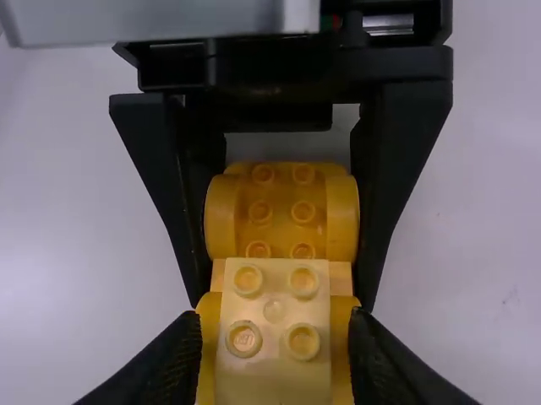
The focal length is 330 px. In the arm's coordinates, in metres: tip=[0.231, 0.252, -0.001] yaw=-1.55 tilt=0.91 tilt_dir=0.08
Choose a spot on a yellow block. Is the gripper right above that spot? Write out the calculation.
Yellow block: pixel (267, 210)
Going straight down, the gripper lands at: (273, 327)
Error right in the picture: about -0.001 m
Error up in the picture: about 0.035 m
Picture right, in the arm's axes = (cos(yaw), sin(yaw)) = (cos(-1.55), sin(-1.55)) = (0.021, -1.000)
Picture up, in the arm's axes = (-sin(yaw), cos(yaw)) = (1.000, 0.021)
Move = error right * picture right + error up * picture up = -0.001 * (0.021, -1.000) + 0.035 * (1.000, 0.021) = (0.035, 0.002) m
New position = tip + move = (0.231, 0.252) + (0.035, 0.002) = (0.266, 0.254) m
Distance to move = sqrt(0.035^2 + 0.002^2) = 0.035 m
Lined up (within 0.02 m)? 0.035 >= 0.02, so no
